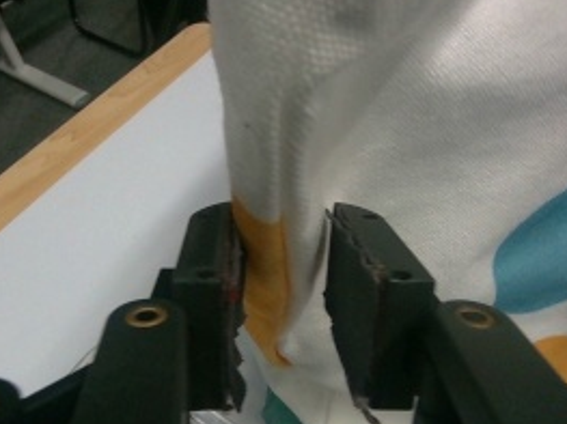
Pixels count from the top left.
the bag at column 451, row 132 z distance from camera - 13.0 cm
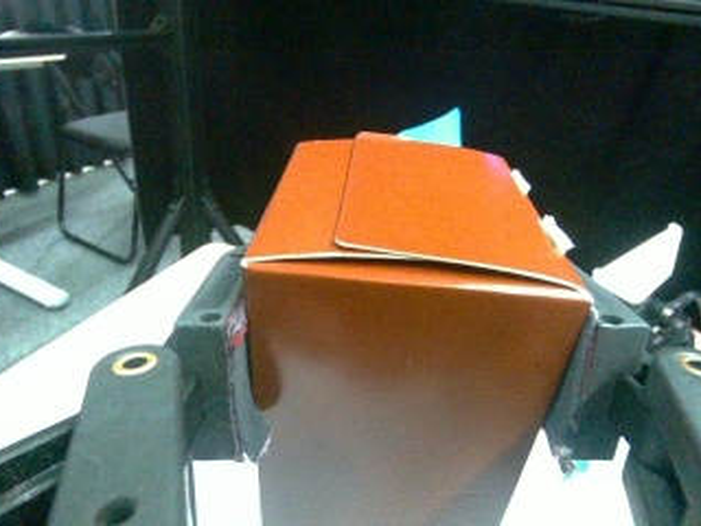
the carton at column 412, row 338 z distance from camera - 7.8 cm
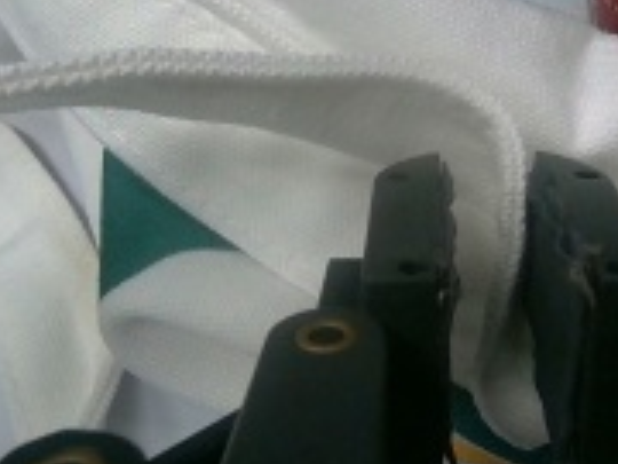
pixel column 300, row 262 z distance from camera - 10.2 cm
